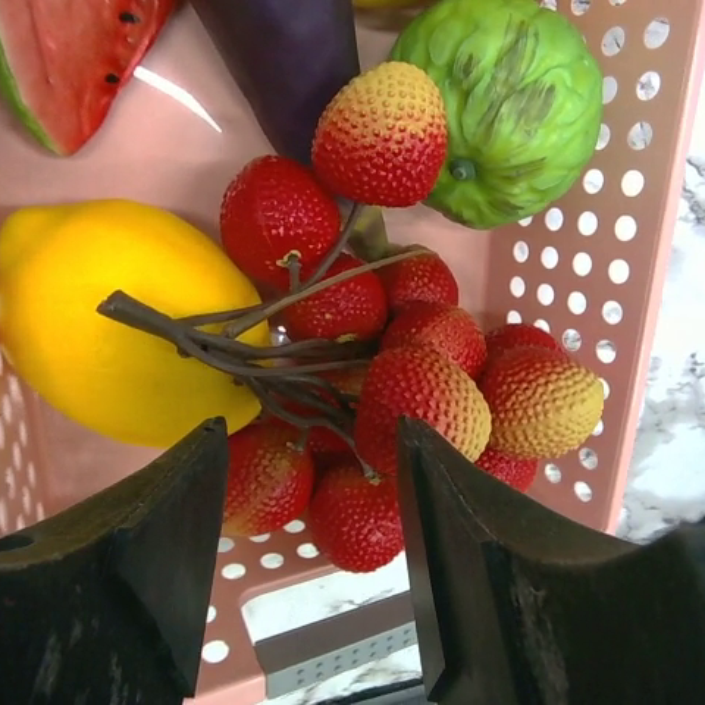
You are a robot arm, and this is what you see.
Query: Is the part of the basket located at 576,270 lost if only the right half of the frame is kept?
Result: no
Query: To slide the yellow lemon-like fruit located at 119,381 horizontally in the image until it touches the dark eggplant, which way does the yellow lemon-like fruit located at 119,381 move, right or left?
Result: right
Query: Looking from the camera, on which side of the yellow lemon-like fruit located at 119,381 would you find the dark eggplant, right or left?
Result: right
